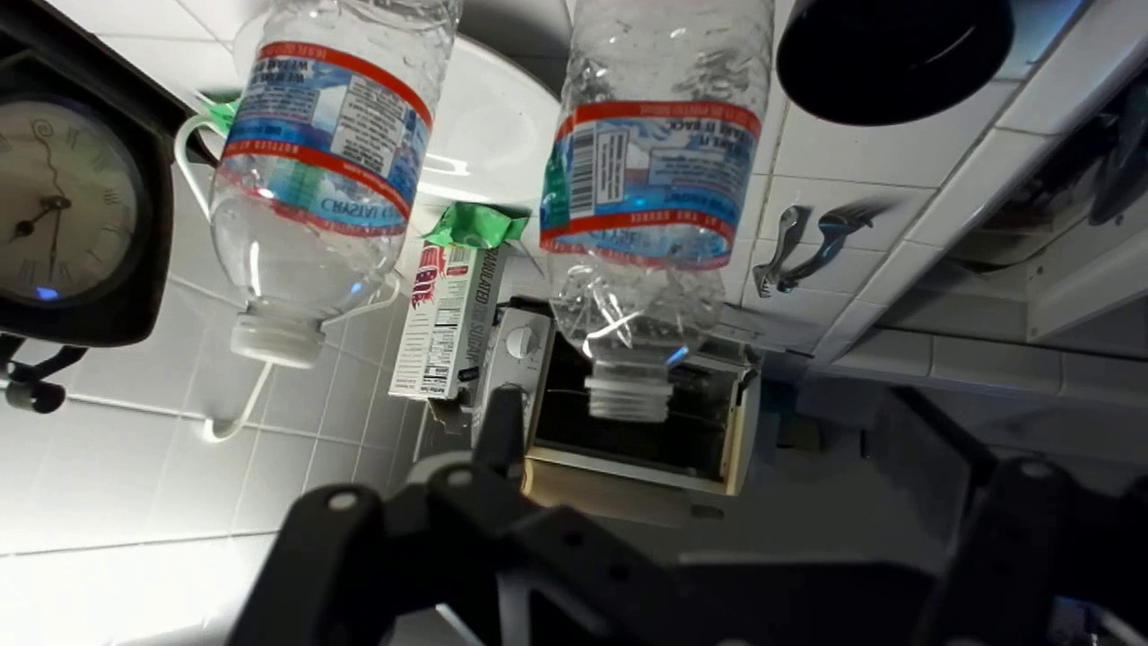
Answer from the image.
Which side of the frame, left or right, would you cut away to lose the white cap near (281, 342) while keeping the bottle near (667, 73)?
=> left
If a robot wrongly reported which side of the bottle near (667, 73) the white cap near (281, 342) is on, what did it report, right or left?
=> right
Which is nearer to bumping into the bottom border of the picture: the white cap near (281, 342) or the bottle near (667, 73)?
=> the white cap
